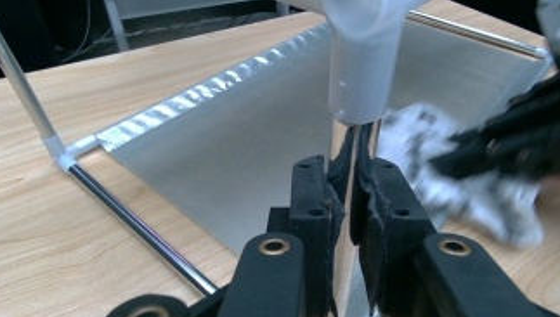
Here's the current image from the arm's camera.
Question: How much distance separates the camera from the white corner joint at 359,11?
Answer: Approximately 69 millimeters.

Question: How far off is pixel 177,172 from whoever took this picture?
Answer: Approximately 299 millimeters.

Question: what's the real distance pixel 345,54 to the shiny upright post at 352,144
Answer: Approximately 22 millimeters.

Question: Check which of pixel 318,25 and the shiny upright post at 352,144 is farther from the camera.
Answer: Pixel 318,25.

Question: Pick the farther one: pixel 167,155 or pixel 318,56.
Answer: Pixel 318,56.

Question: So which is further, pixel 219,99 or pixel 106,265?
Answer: Pixel 219,99.

